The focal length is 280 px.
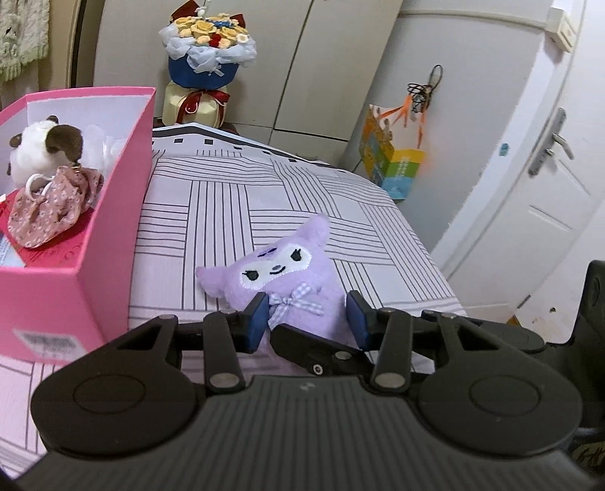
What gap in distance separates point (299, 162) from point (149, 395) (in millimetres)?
516

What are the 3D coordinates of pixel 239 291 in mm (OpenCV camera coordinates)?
(-42, 38, 174)

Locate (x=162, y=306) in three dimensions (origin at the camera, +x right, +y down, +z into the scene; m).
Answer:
(-0.118, 0.062, 0.206)

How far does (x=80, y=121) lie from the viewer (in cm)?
25.3

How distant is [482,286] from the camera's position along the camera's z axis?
91.3 cm

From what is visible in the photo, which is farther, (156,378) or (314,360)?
(314,360)

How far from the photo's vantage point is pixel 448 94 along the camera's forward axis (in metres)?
0.683

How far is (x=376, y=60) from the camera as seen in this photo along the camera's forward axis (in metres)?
0.957

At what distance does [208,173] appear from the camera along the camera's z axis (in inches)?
14.75

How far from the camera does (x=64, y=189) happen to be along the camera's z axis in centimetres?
16.0

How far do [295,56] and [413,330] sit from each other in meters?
1.024

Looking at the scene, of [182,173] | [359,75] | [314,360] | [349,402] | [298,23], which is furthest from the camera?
[359,75]

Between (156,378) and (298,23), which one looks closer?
(156,378)

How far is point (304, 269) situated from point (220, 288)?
0.236 feet

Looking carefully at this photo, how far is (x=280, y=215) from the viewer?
0.344m

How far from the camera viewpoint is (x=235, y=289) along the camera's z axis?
0.178 meters

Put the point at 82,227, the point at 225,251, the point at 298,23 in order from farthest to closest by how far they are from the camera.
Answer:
the point at 298,23 > the point at 225,251 > the point at 82,227

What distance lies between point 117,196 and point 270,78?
0.918 metres

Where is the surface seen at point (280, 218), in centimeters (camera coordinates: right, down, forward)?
(-2.9, -1.7, 33.9)

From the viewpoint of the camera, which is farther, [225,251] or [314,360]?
[225,251]

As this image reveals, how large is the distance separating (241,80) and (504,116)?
83.3 cm

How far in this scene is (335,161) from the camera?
1.247m

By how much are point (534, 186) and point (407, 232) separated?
57.5cm
